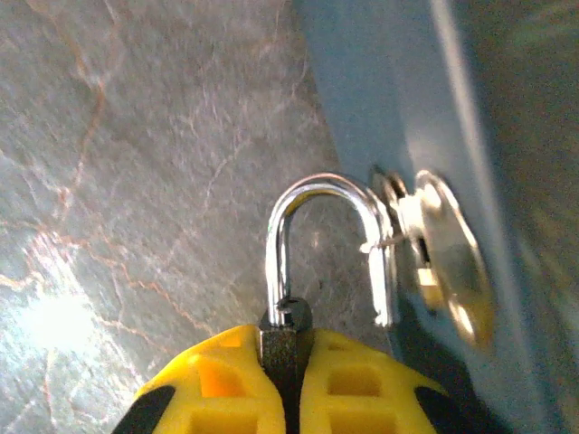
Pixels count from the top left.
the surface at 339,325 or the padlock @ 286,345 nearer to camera padlock @ 286,345
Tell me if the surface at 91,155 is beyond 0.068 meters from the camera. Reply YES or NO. YES.
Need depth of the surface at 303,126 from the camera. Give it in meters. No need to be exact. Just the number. 0.11
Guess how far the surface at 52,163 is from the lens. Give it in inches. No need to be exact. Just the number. 4
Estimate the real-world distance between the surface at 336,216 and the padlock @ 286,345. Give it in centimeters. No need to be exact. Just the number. 5
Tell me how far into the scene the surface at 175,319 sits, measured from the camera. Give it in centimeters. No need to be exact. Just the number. 11
